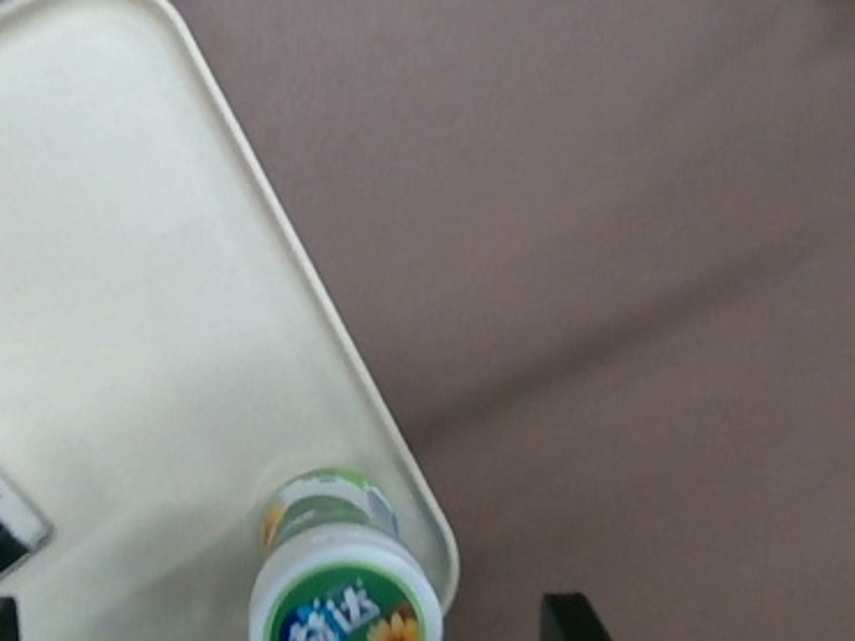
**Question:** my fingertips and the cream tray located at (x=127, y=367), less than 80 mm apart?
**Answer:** No

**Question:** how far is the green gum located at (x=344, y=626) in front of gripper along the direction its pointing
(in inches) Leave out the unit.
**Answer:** 2.2

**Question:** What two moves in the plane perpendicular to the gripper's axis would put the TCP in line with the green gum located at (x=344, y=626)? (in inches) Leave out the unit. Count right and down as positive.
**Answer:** [0.4, 1.3]

